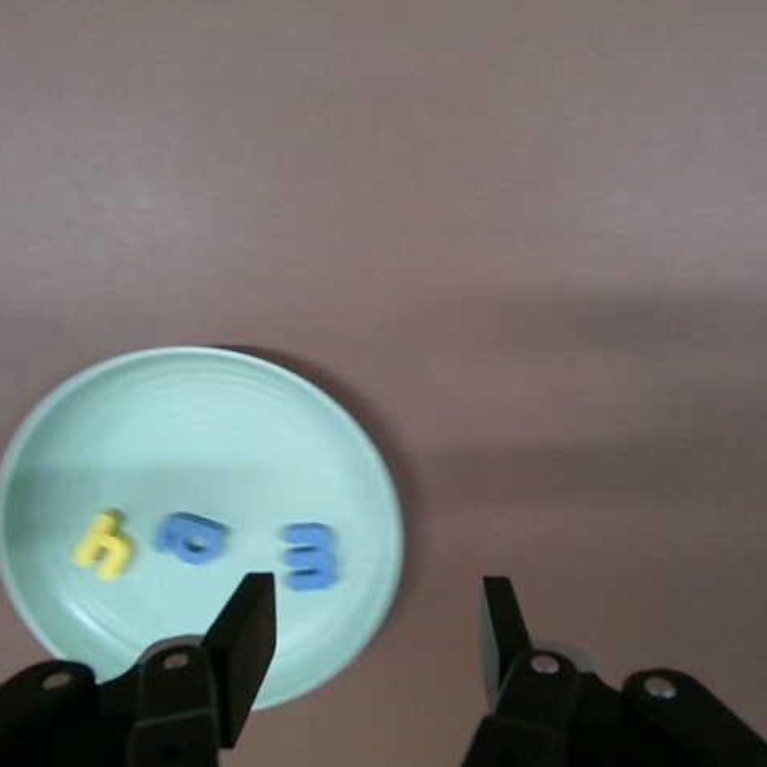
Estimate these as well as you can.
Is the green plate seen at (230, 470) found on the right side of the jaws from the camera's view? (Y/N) N.
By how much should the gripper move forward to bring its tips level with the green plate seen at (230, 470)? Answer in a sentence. The remaining forward travel before the fingers are even with the green plate seen at (230, 470) is 16.1 cm.
